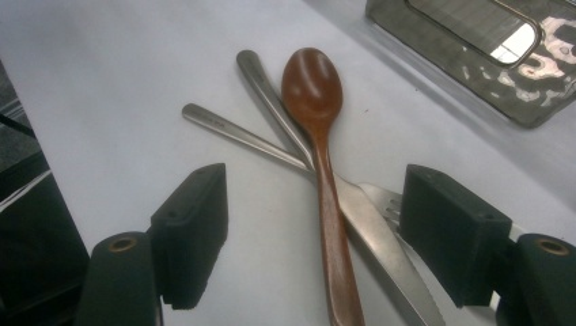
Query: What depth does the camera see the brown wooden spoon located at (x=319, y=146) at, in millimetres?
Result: Roughly 179 millimetres from the viewpoint.
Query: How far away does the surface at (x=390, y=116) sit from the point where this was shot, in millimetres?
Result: It's about 203 millimetres away.
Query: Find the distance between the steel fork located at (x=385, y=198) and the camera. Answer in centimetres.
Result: I'd estimate 17.7 centimetres.
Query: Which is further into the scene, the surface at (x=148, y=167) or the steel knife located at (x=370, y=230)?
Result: My answer is the surface at (x=148, y=167).
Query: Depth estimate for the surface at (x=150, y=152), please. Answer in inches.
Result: Looks like 8.2 inches.
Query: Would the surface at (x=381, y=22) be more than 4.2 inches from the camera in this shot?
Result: Yes.
